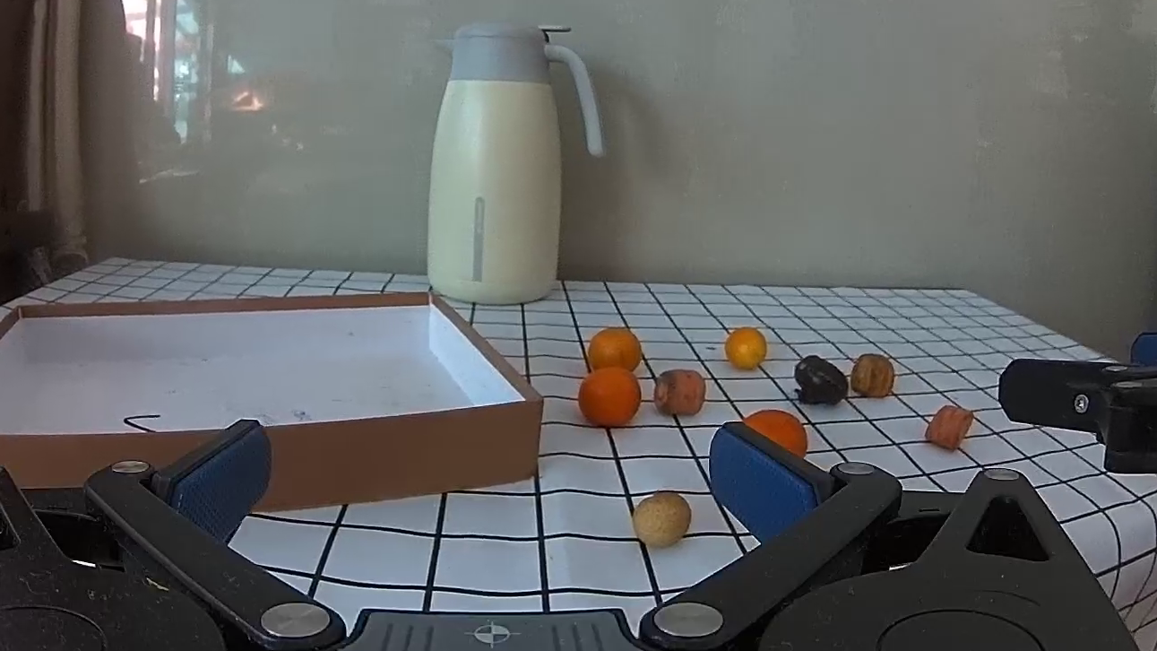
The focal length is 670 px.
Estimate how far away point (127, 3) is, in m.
0.74
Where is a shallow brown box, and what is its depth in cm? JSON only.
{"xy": [375, 396], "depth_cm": 43.6}
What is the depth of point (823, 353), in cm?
54.1
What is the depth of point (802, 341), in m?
0.57
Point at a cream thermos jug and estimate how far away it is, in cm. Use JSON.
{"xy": [495, 186], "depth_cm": 63.2}
